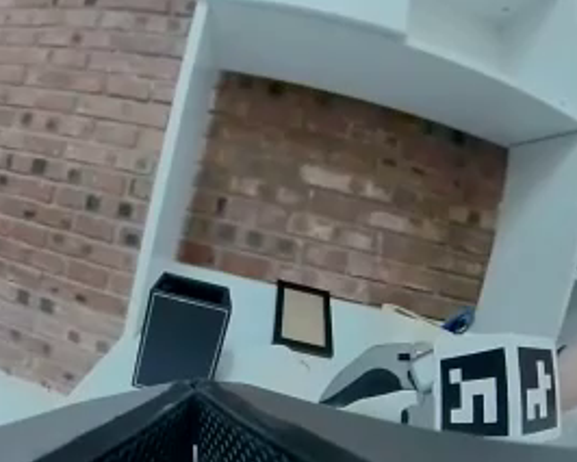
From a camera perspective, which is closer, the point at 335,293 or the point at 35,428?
the point at 35,428

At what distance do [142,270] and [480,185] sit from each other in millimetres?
801

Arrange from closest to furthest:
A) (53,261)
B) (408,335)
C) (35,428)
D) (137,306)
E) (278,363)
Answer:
1. (35,428)
2. (137,306)
3. (278,363)
4. (408,335)
5. (53,261)

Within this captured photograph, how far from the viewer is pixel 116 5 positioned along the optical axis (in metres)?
0.637

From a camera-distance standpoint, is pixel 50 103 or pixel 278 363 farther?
pixel 50 103

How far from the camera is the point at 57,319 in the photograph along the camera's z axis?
67.2 centimetres

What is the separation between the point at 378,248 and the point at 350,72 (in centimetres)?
38.9

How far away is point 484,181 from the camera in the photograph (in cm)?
81.5

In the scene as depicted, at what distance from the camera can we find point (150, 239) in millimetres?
408

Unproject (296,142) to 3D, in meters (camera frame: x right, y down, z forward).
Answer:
(0.021, -0.196, 0.732)

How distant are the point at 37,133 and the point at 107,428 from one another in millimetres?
848

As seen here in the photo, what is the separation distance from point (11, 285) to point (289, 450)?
0.912 m

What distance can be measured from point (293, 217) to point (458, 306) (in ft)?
1.566

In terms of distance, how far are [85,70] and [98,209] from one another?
1.162 feet

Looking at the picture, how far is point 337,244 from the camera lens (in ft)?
2.508

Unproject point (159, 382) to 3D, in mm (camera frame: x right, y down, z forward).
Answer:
(-129, 167, 316)

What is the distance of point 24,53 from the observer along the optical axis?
601 mm

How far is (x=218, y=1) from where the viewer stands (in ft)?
1.302

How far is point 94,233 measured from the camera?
26.56 inches

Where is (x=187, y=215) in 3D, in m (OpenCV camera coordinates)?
(-0.221, -0.034, 0.707)

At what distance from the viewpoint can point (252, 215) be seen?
72.9 cm

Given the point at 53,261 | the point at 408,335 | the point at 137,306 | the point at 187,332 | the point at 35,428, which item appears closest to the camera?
the point at 35,428

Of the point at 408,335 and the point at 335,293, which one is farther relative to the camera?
the point at 335,293
